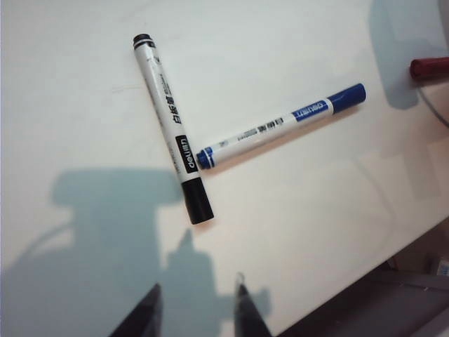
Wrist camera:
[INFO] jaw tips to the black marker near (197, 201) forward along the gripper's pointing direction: 118mm
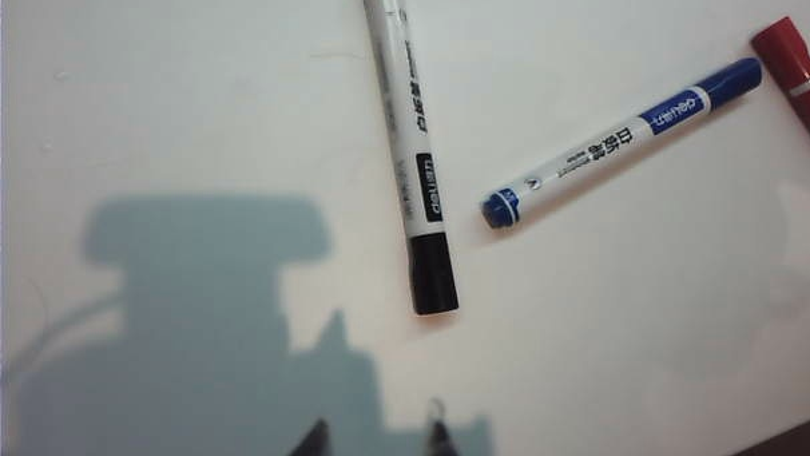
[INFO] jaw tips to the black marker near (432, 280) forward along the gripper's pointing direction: 127mm
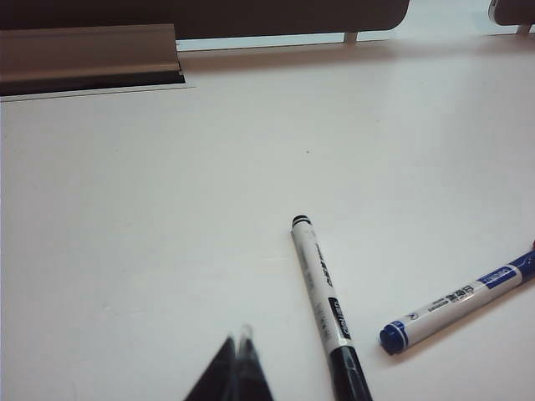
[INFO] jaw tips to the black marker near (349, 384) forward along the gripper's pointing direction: 58mm
